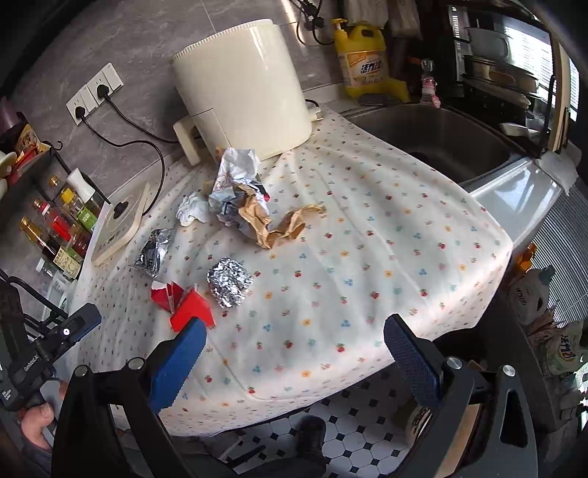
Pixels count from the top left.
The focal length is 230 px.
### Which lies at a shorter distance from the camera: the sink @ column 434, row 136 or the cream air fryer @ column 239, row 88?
cream air fryer

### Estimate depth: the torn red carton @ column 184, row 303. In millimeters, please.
208

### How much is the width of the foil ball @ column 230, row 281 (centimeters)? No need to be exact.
4

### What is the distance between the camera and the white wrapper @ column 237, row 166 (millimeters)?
320

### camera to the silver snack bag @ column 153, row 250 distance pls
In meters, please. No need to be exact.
0.29

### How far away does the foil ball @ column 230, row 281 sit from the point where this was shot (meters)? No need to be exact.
0.21

